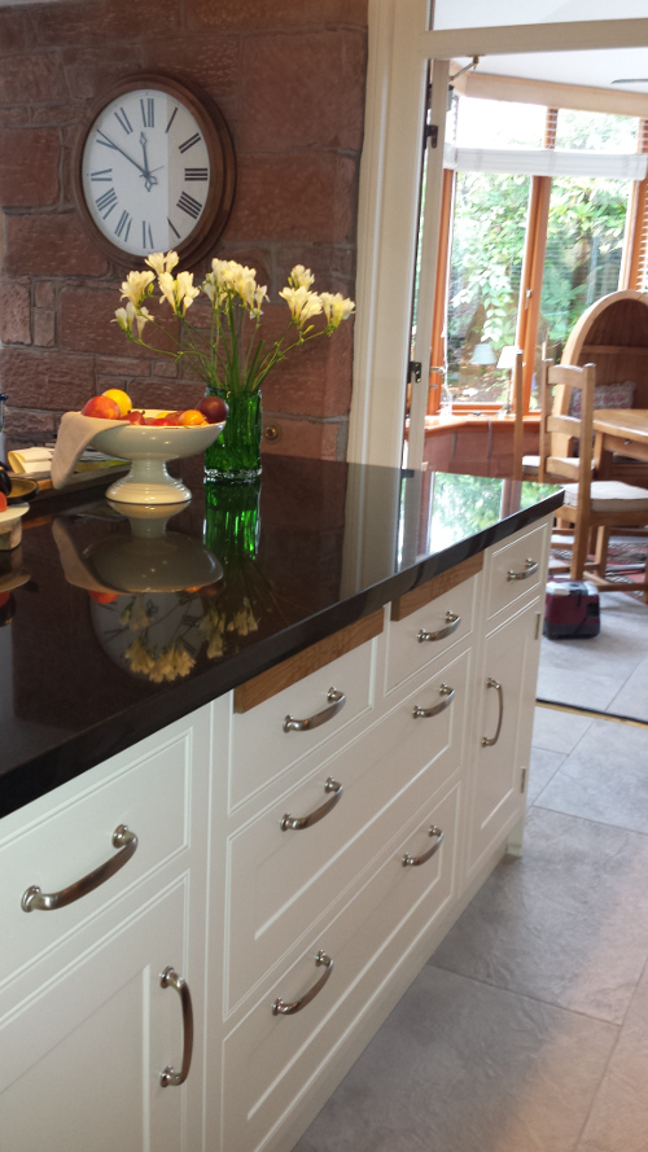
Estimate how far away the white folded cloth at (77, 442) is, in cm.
156.5
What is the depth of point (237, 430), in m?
1.990
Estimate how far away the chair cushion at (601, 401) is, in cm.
590.6
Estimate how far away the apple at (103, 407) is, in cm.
153.7
